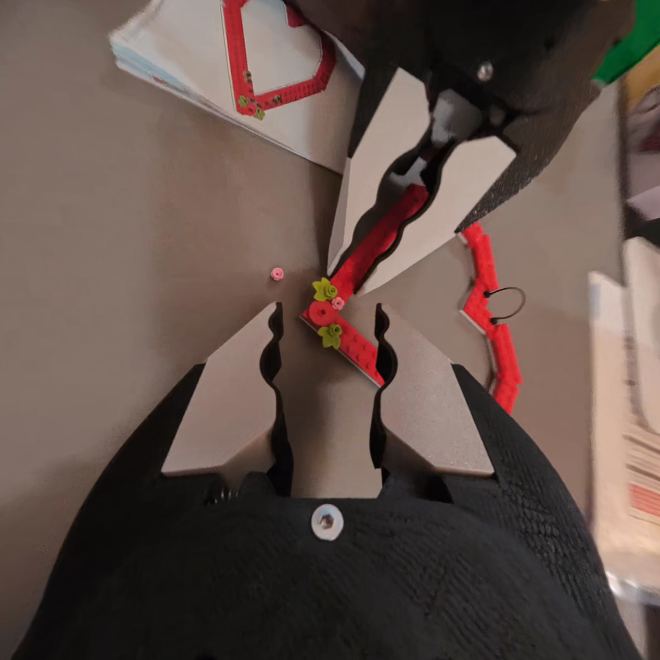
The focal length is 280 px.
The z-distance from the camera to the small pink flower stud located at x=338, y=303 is 6.5 inches.
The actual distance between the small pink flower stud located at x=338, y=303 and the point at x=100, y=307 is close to 4.8 inches.
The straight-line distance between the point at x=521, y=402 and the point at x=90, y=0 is 15.6 inches.
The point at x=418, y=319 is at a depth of 8.1 inches.
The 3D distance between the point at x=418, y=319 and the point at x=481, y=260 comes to 3.1 inches.
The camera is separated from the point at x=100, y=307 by 5.4 inches.
